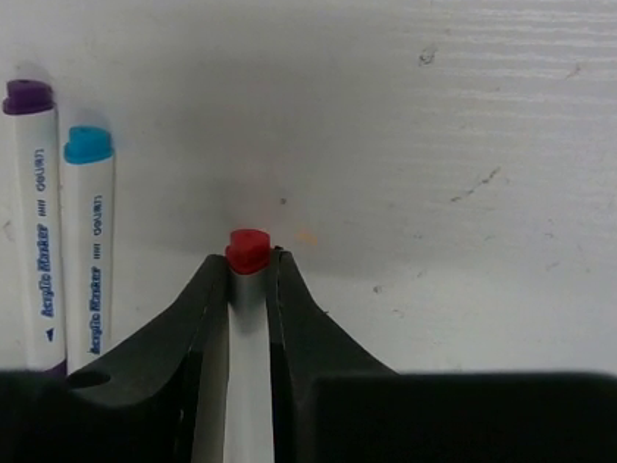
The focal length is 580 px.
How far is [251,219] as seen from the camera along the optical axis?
6.20 inches

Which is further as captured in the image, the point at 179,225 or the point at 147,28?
the point at 179,225

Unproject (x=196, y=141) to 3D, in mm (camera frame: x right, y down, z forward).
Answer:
(-29, -23, 149)

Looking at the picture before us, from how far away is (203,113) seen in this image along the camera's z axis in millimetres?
145

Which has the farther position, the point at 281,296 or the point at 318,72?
the point at 318,72

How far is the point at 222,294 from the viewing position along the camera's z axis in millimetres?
112

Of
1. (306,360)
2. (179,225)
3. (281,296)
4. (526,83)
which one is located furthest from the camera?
(179,225)

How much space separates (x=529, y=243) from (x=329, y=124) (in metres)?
0.059

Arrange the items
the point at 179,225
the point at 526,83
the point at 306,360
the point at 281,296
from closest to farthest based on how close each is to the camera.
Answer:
1. the point at 306,360
2. the point at 281,296
3. the point at 526,83
4. the point at 179,225

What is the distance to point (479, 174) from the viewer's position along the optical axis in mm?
143

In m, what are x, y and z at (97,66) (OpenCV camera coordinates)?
(-0.054, -0.042, 0.143)

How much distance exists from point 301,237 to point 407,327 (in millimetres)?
40

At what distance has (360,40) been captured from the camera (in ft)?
0.433

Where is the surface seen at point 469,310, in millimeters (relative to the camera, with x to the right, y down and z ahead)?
(43, 21, 161)

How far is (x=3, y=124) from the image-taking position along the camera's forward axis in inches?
6.10

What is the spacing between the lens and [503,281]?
0.156m

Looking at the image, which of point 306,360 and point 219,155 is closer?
point 306,360

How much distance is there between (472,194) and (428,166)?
1.3 centimetres

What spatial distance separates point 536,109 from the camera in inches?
5.29

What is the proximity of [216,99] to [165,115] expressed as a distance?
15 millimetres

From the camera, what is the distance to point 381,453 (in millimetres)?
32

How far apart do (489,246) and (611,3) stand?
6.2 centimetres

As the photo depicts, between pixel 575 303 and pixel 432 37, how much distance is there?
79 mm
